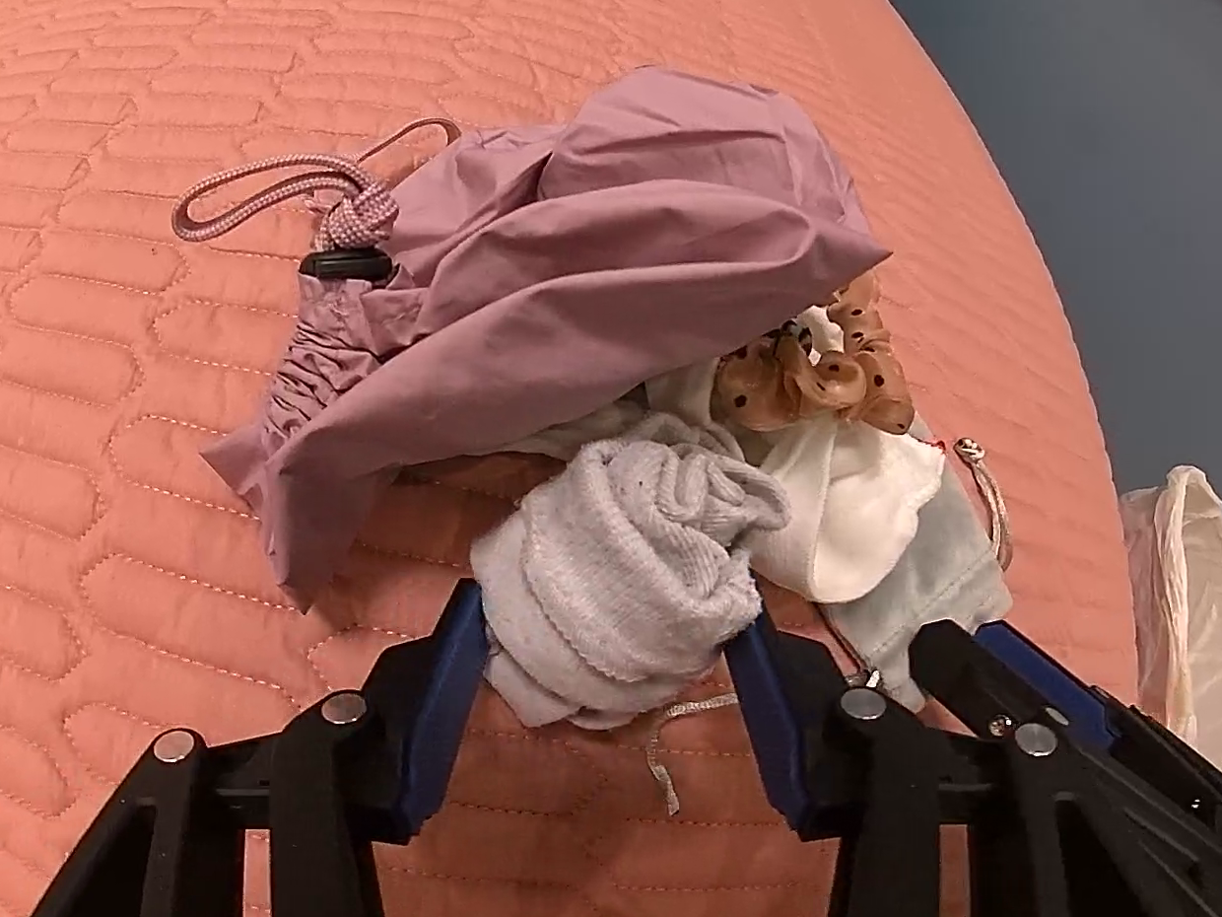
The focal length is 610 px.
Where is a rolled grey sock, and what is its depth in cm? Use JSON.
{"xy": [633, 561], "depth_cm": 9.6}
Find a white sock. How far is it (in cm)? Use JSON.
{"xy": [849, 502], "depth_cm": 13.5}
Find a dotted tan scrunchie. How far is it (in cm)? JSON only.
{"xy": [830, 374], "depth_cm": 11.8}
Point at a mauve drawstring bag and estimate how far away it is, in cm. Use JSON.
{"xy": [593, 265], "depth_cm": 8.9}
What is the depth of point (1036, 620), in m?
0.177
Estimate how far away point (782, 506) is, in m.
0.113
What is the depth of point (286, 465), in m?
0.083
